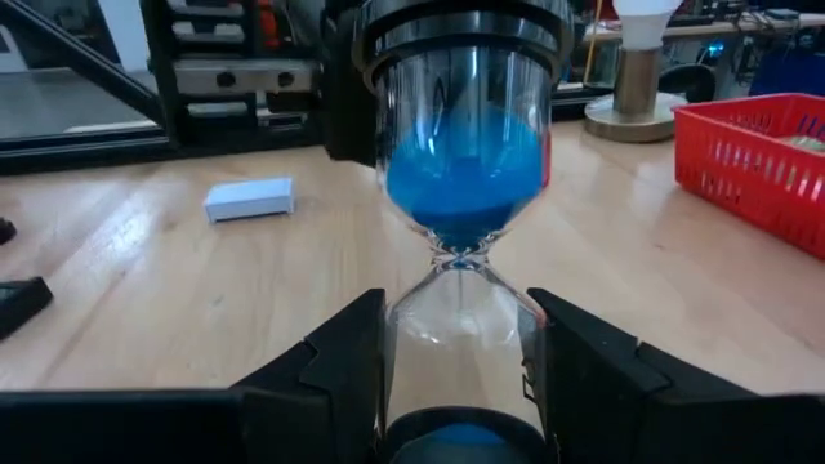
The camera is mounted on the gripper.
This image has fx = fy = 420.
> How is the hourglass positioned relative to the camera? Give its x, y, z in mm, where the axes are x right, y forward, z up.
(8, 77, 32)
